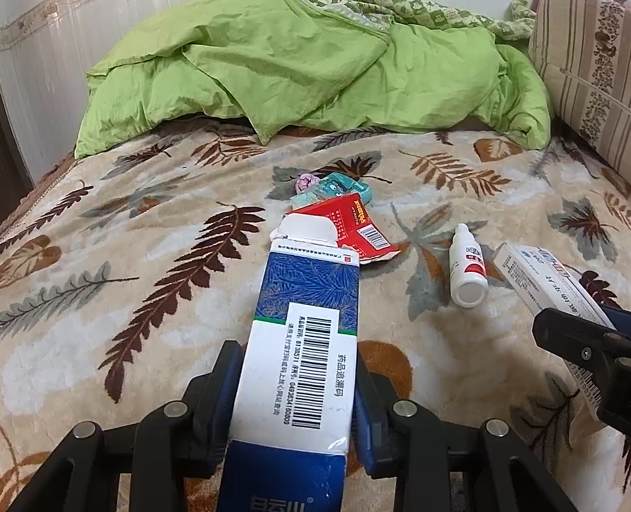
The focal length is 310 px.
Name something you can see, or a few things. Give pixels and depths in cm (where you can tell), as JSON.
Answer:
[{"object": "small white dropper bottle", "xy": [468, 266], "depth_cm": 21.4}, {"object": "striped headboard cushion", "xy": [623, 80]}, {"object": "crumpled green duvet", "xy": [302, 65], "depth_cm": 46.7}]

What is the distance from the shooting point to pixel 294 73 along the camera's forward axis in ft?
1.521

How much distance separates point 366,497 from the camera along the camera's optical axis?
116 millimetres

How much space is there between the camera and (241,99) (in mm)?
456

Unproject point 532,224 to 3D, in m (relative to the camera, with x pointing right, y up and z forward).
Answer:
(0.253, 0.039, 0.300)

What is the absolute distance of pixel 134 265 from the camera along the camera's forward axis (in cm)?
25.8

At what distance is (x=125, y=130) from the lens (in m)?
0.513

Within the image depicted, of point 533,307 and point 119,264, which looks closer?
point 533,307

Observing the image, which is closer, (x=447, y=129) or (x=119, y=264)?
(x=119, y=264)

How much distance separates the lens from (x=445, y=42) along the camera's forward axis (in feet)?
1.724

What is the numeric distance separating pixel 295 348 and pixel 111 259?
0.262 m

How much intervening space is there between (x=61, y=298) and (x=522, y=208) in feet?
1.698

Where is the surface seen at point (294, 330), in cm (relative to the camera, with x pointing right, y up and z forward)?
(-0.6, -2.3, 9.7)

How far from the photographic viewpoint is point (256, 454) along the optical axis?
0.234 ft

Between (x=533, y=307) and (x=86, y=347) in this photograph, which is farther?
(x=86, y=347)

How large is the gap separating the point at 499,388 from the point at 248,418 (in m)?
0.161

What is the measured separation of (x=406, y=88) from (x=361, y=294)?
487 mm

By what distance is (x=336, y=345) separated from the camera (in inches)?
3.78
